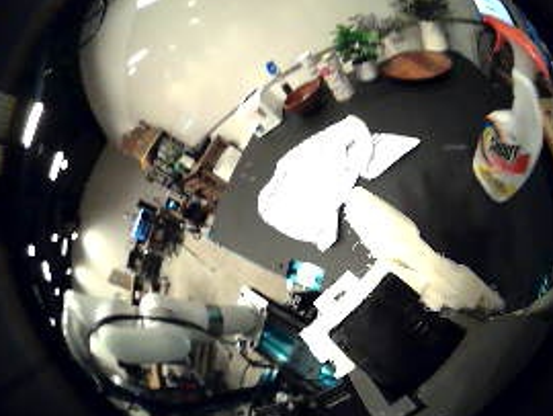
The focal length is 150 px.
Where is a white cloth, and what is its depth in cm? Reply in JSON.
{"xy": [316, 177], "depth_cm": 39.9}
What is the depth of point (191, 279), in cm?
206.9
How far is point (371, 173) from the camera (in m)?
0.311
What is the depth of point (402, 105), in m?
0.358
